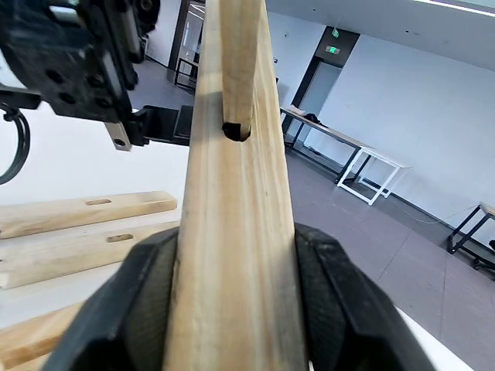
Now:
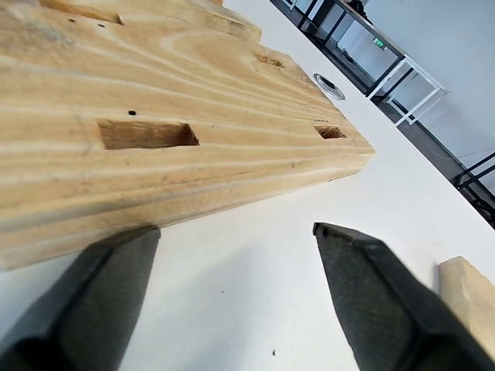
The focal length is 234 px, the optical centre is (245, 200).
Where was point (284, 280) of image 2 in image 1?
out of view
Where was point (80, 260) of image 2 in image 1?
on the gripper
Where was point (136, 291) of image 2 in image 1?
on the gripper
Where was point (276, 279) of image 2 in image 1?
out of view
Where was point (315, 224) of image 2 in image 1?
out of view
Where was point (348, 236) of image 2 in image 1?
on the gripper
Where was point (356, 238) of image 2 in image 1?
on the gripper
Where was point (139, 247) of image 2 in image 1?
on the gripper
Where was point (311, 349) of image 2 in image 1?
out of view
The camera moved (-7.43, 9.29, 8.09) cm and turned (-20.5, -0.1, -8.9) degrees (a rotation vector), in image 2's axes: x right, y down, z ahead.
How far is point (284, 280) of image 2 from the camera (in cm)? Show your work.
In image 1: out of view, so can't triangulate
Depth by eye ≈ 12.7 cm
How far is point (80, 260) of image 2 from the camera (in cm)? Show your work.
In image 1: it moves with the camera, so can't triangulate
Depth by eye ≈ 6.3 cm
